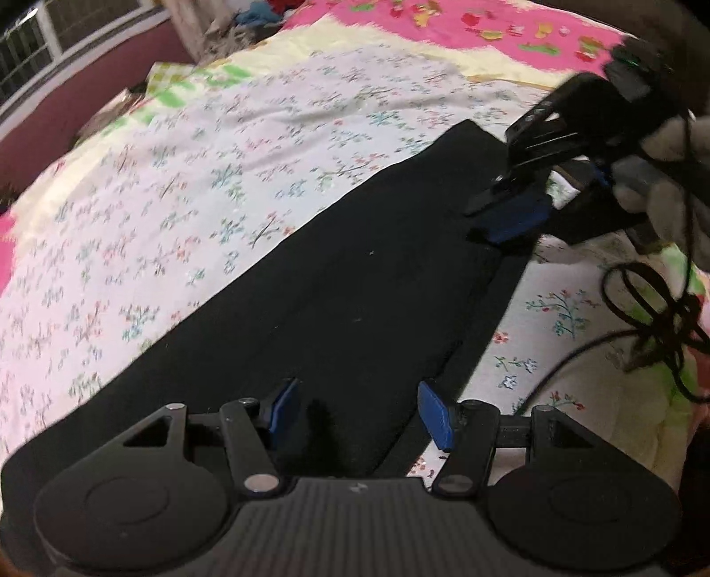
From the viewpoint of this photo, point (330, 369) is 20.0cm away.
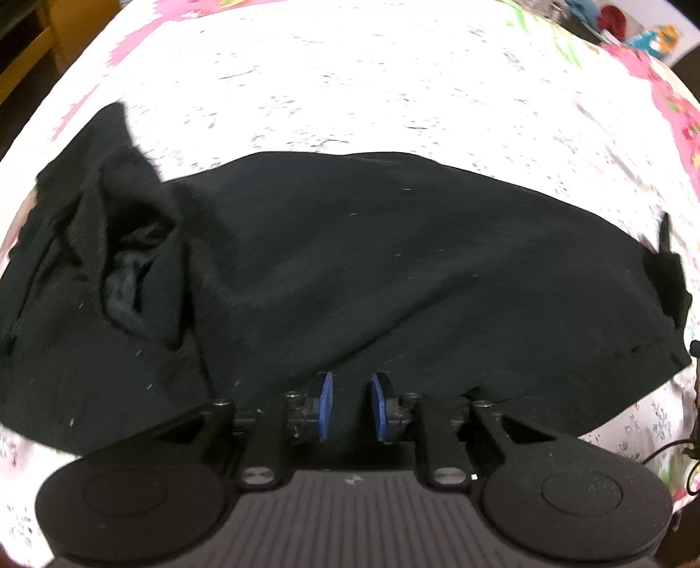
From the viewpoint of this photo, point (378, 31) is 33.6cm away.
